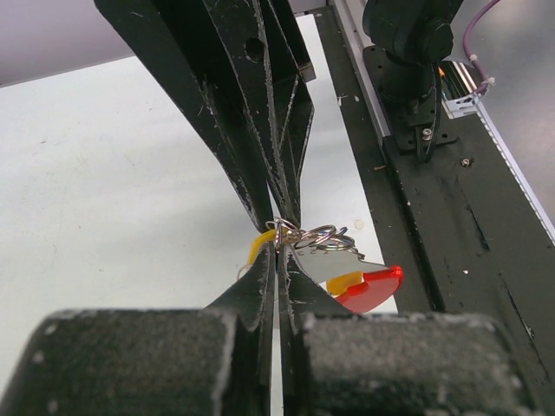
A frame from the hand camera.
From the viewpoint of this shot, is the spot at (385, 179) under 280mm away? (yes/no)
no
which is deeper the spot at (410, 103) or the spot at (532, 315)
Of the spot at (410, 103) and the spot at (532, 315), the one farther from the camera is the spot at (410, 103).
For this image, determine the depth of the spot at (328, 159). Give it in mm.
From where the picture was taken, the spot at (328, 159) is about 425mm away.
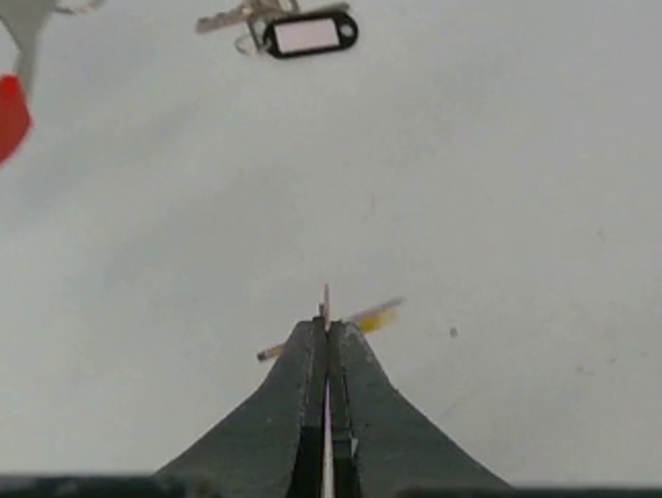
From the viewpoint of this shot, is the spot at (560, 359) under 270mm away? (yes/no)
no
which is deeper the spot at (237, 466) or the spot at (395, 79)
Of the spot at (237, 466) and the spot at (395, 79), the one farther from the camera is the spot at (395, 79).
For this image, determine the depth of the spot at (560, 262). Give it in mm.
From where the picture was taken, the spot at (560, 262) is about 366mm away.
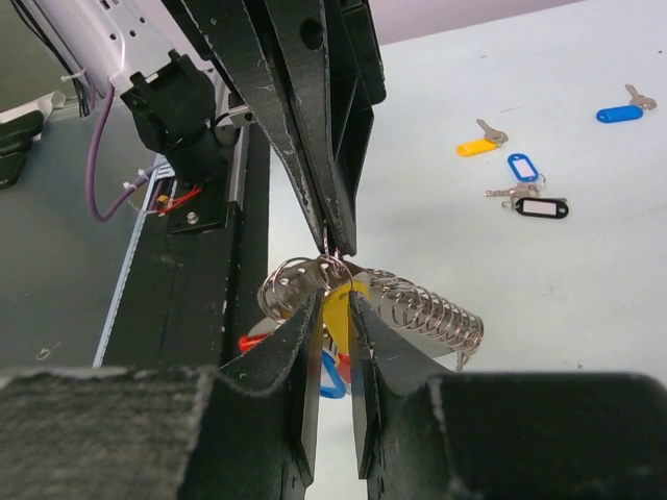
From the viewpoint of this shot, is the spot at (373, 35) under 380mm away? (yes/no)
yes
which is deeper the spot at (42, 111) or the spot at (161, 329)
Of the spot at (42, 111) and the spot at (161, 329), the one farther from the camera is the spot at (42, 111).
For this image, determine the depth of the spot at (102, 228). Give it in mm.
From where the picture was taken, the spot at (102, 228) is about 515mm away.
